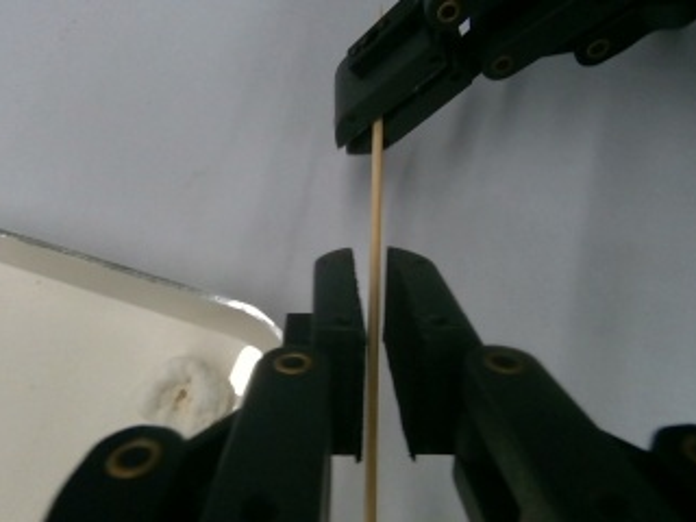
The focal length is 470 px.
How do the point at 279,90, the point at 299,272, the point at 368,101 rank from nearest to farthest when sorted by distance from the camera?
the point at 368,101, the point at 299,272, the point at 279,90

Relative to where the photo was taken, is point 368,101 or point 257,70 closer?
point 368,101

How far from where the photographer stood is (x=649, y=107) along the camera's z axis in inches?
6.82

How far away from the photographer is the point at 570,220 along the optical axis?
0.161 meters

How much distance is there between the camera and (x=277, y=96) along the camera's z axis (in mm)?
174

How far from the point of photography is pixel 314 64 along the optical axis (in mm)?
179

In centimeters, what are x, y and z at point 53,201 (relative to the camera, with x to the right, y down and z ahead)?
(-10.5, -2.1, 16.1)

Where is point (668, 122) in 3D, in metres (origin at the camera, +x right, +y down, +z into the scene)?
(0.112, -0.049, 0.172)

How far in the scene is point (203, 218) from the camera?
6.30 inches

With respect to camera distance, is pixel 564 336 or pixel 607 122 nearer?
pixel 564 336

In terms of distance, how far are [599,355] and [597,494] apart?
113mm

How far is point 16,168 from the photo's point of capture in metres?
0.165

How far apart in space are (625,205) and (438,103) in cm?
7.8

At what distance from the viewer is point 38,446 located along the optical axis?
0.444 ft

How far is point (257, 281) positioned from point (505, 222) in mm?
85

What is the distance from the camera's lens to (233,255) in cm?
15.6

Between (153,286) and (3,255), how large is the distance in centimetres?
5.7
